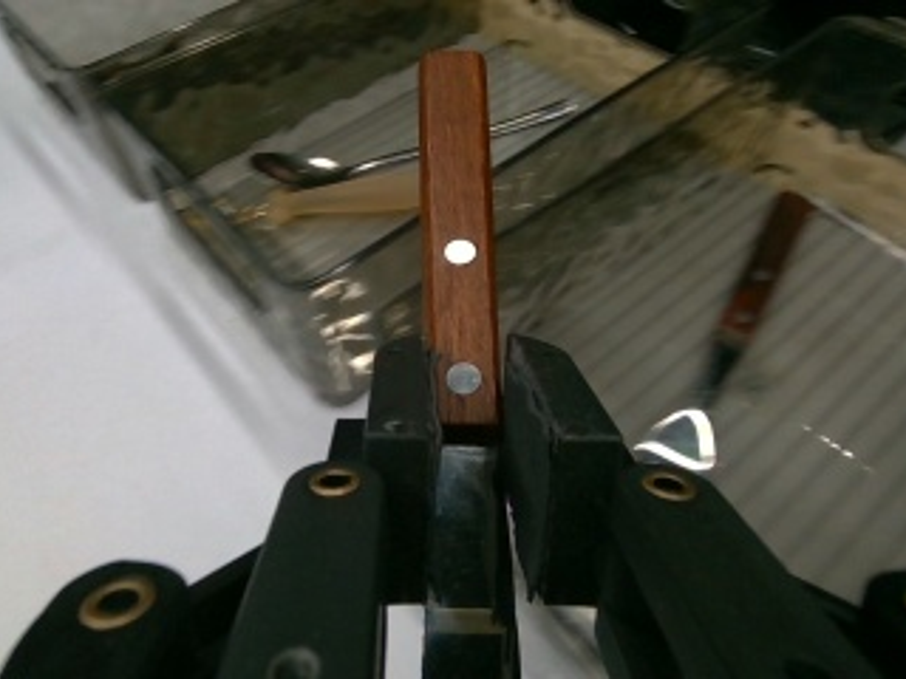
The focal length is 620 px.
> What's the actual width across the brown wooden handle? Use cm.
Approx. 1.2 centimetres.
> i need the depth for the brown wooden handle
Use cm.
Approx. 11.3 centimetres.
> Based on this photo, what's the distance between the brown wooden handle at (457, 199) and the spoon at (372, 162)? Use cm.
Approx. 23.1 centimetres.
